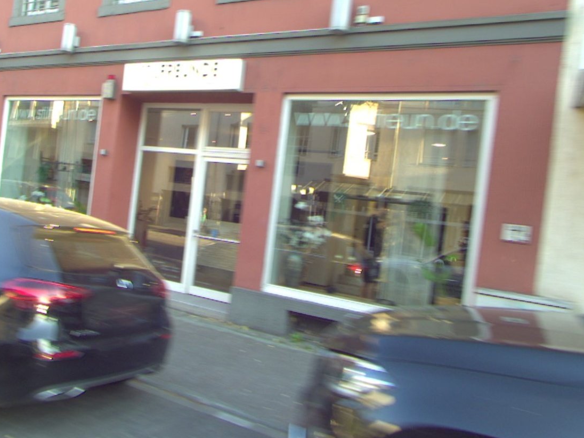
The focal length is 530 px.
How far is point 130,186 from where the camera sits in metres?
8.38

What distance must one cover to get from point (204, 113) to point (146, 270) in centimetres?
445

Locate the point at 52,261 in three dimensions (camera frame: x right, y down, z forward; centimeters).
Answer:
(-159, 27, 330)

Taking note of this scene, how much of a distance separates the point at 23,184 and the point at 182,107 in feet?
13.8

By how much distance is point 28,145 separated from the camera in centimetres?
1000

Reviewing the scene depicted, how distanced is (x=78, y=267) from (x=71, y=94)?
5999 millimetres

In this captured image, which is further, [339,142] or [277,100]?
[339,142]

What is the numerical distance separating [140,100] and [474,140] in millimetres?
5238

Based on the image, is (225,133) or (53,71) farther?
(225,133)

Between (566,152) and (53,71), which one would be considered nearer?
(566,152)

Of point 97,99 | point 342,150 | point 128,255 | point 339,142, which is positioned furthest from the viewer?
point 342,150

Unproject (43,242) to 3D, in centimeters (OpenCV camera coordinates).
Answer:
(-162, 15, 324)

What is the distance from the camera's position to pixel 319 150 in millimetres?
11488

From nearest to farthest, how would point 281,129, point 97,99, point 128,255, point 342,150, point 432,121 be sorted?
point 128,255 < point 432,121 < point 281,129 < point 97,99 < point 342,150

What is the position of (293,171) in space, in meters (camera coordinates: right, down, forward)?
(-0.01, -0.63, 7.41)

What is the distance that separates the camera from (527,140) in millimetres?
5867

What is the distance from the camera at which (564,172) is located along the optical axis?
226 inches

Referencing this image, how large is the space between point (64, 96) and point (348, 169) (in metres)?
6.26

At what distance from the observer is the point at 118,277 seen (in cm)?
348

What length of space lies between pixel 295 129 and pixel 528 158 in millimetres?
2845

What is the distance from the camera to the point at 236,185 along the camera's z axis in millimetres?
12510

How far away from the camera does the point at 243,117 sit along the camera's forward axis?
28.3 ft

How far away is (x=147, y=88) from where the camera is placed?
25.0 ft
